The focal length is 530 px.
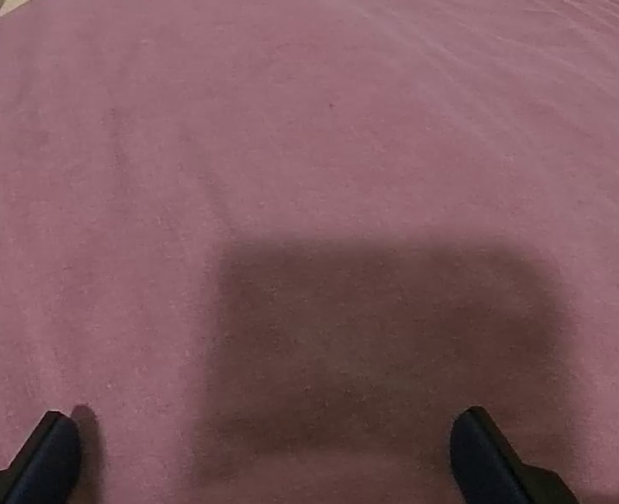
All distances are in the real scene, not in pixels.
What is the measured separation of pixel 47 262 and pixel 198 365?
0.051 m

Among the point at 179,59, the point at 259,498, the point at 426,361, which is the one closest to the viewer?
the point at 259,498

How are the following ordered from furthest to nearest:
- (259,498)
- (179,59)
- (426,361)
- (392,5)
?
1. (392,5)
2. (179,59)
3. (426,361)
4. (259,498)

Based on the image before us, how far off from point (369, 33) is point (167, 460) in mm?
200

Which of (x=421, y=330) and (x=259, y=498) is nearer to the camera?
(x=259, y=498)

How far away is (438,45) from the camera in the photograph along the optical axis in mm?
231

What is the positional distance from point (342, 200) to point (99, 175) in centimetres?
7.3

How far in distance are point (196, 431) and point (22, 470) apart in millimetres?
39

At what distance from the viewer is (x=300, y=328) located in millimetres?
125

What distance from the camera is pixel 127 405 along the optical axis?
10.6cm

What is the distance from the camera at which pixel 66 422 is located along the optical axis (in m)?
0.092

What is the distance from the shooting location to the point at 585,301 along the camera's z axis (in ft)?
0.470

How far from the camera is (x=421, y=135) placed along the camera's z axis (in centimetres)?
18.1

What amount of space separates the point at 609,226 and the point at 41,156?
0.636ft

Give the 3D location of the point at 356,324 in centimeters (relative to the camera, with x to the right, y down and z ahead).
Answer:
(1.1, 1.8, 12.7)

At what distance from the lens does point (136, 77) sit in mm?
184

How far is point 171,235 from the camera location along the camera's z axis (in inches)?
5.41

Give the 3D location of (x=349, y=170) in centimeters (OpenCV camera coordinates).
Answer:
(1.2, -2.5, 16.3)

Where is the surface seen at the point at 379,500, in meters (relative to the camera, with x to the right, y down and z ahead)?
(0.015, 0.051, 0.100)

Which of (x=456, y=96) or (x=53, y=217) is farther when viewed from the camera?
(x=456, y=96)

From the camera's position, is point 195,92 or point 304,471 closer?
point 304,471

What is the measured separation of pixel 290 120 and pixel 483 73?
103mm

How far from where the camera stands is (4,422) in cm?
9.8
